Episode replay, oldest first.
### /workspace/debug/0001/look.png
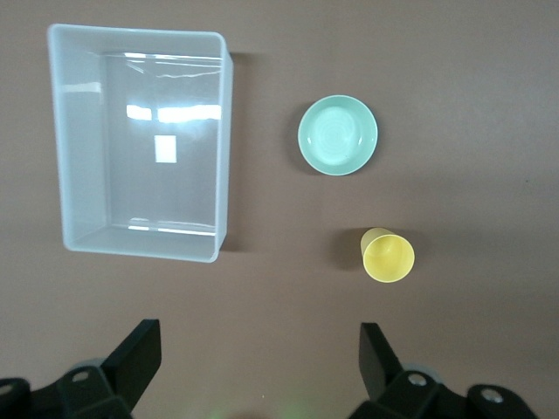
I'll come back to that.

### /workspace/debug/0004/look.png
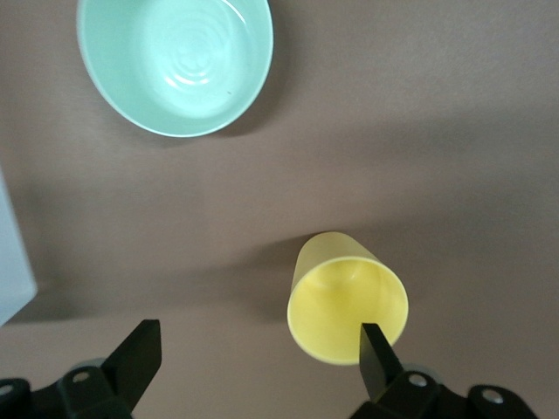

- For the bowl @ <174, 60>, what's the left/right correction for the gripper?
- Something like 2.8 inches to the left.
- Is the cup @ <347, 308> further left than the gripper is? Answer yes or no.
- No.
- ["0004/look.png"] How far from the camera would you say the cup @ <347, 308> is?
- Maybe 10.4 inches.
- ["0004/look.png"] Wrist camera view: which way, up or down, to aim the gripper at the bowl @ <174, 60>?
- In the picture, up.
